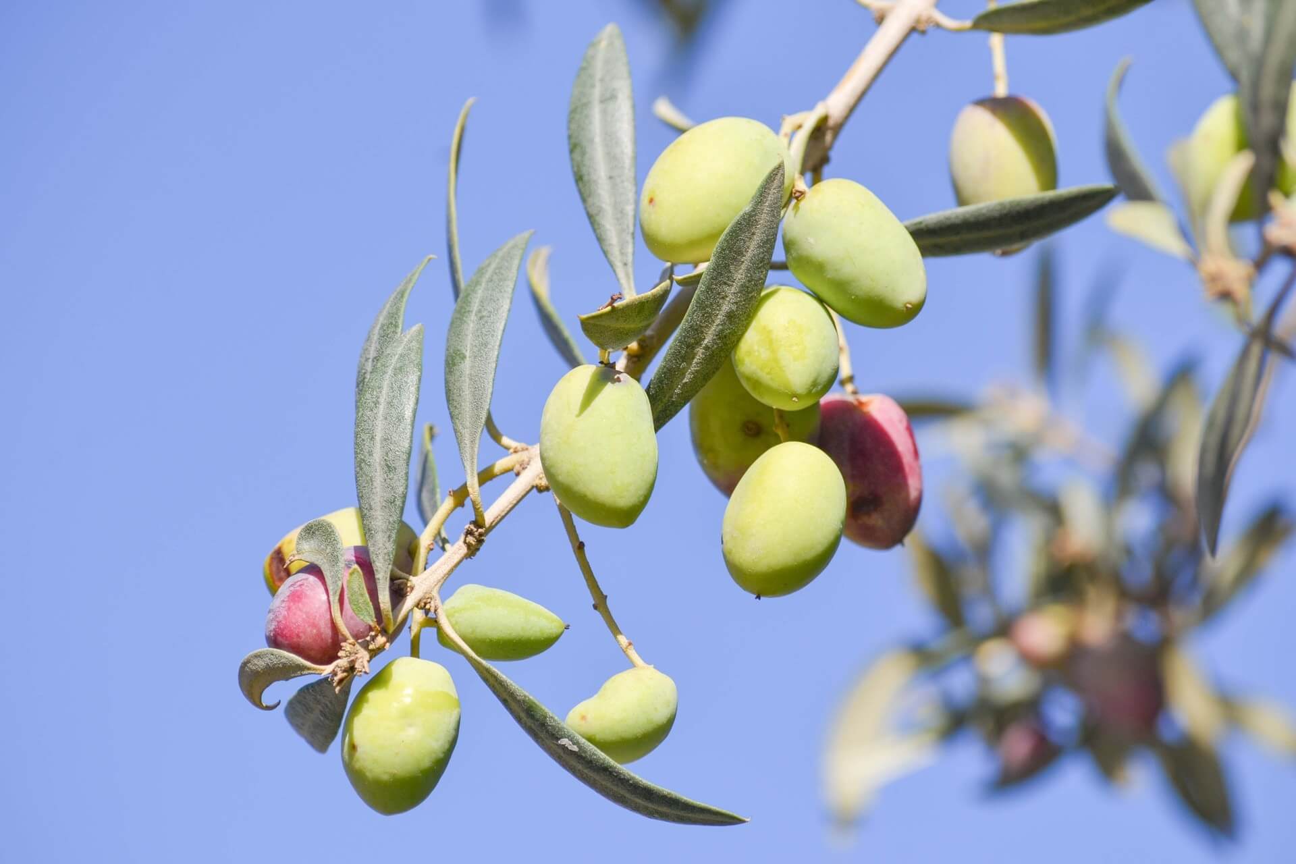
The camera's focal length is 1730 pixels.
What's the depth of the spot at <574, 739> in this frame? ~9.1 in
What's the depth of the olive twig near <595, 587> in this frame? ~9.7 in
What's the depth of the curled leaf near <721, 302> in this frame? ~9.1 in
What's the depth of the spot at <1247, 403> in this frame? ~11.4 in
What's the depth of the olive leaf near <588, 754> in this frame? ~9.1 in
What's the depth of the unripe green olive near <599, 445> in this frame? ~8.7 in
